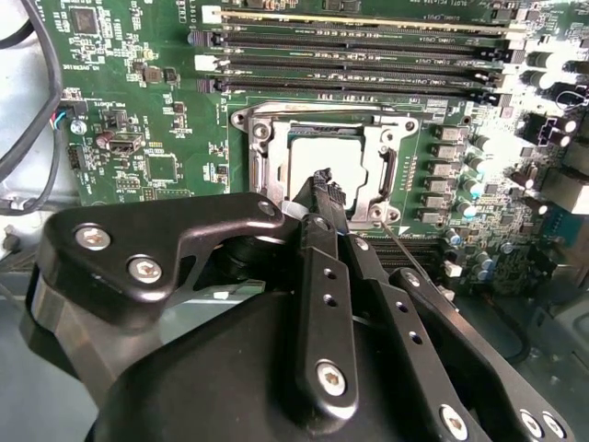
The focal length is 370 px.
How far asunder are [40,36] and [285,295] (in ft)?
0.580

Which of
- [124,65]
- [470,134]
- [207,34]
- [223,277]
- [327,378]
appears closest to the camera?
[327,378]

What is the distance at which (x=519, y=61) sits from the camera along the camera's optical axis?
17.2cm

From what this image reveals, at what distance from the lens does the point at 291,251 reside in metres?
0.114

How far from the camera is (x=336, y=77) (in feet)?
0.617

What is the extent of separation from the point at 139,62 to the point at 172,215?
0.129 m

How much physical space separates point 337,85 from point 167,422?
174mm

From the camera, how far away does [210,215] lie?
98mm

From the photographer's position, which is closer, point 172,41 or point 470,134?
point 172,41

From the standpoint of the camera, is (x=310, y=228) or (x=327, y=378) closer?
(x=327, y=378)

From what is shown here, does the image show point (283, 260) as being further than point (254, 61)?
No

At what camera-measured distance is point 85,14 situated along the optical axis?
17.2 cm

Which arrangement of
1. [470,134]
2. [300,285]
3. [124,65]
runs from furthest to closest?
[470,134], [124,65], [300,285]

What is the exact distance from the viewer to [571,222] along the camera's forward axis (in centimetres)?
22.3

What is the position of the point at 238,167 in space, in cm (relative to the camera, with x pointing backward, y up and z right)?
(-21.0, 3.0, -3.1)

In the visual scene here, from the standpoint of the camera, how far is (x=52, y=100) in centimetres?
17.1

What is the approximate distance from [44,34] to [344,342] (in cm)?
19.5

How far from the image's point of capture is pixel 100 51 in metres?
0.180

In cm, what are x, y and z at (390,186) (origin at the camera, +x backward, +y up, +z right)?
(-21.2, 1.9, 5.7)

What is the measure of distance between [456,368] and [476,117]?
0.506 feet

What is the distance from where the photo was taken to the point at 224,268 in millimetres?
109

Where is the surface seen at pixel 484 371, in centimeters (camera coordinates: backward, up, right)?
(-8.8, -3.7, 4.7)

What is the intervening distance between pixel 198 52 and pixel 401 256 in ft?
0.566
